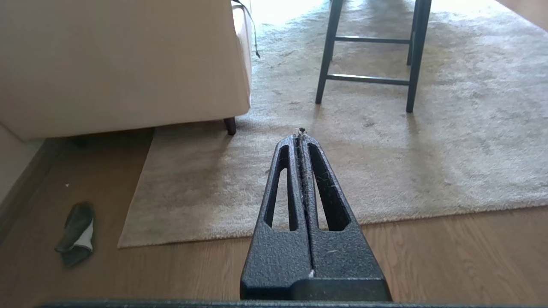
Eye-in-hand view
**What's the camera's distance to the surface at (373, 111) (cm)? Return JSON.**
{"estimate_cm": 113.2}

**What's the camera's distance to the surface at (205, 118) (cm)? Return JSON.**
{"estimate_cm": 97.2}

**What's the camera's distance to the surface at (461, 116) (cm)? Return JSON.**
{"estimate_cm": 107.0}

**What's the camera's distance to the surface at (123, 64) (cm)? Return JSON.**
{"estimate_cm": 80.2}

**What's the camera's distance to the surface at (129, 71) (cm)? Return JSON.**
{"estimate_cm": 81.9}

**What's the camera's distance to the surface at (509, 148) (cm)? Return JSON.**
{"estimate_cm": 94.8}

